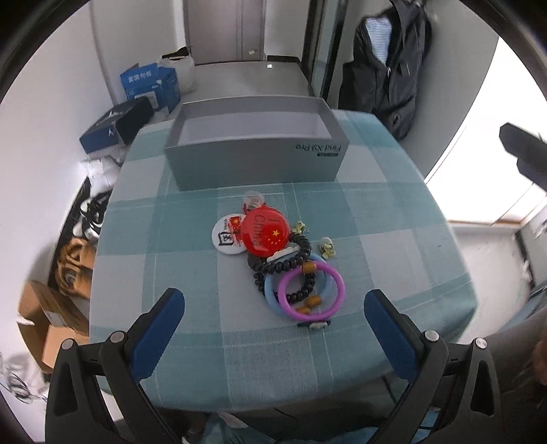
Between pixel (308,227) and the checked tablecloth at (191,273), the one that comes first in depth is the checked tablecloth at (191,273).
Between pixel (190,109) and pixel (376,270), the one that comes first in depth is pixel (376,270).
Between pixel (395,348) and pixel (130,116), the one that comes first in depth is pixel (395,348).
